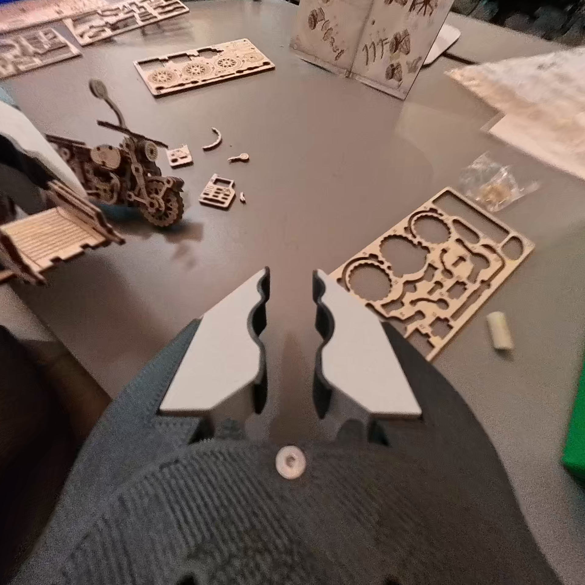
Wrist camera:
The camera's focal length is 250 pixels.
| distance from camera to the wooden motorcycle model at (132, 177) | 19.6 cm. |
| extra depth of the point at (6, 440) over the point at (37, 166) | 3.5 cm. |
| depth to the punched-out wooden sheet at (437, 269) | 19.8 cm. |
